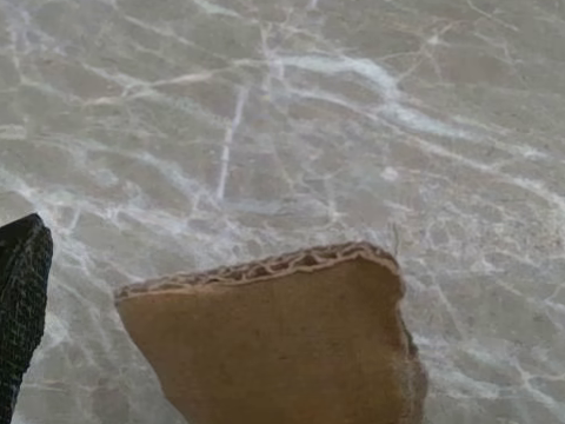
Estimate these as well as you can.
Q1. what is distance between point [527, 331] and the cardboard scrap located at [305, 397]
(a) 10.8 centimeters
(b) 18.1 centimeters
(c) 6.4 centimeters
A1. (c)

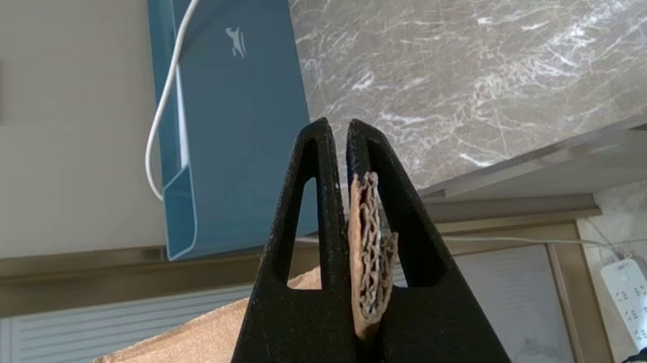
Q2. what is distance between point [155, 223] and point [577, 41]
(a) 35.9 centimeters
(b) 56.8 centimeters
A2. (b)

